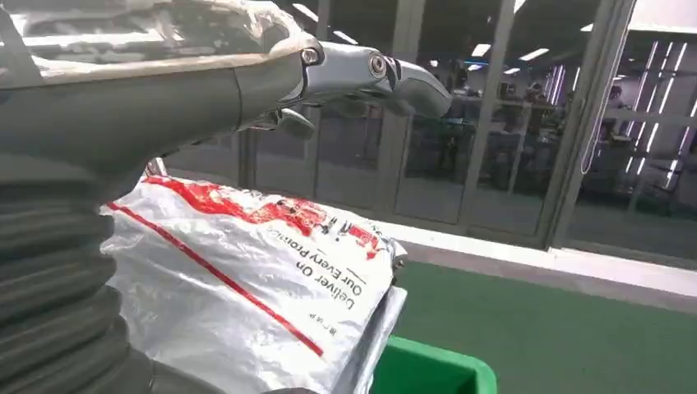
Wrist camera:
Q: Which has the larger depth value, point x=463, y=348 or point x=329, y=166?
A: point x=329, y=166
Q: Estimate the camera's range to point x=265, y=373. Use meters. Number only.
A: 0.19
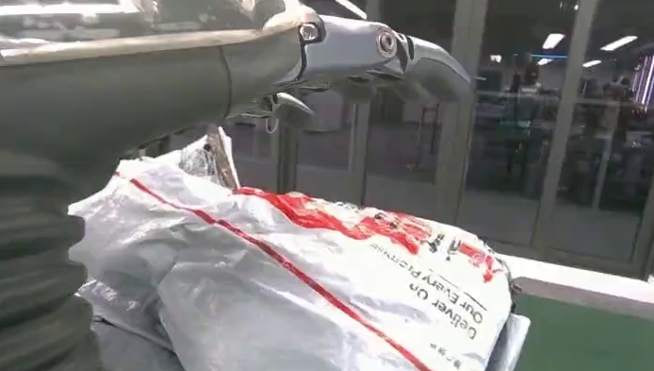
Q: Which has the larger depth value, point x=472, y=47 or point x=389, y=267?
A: point x=472, y=47
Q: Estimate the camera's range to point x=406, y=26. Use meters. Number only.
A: 2.92
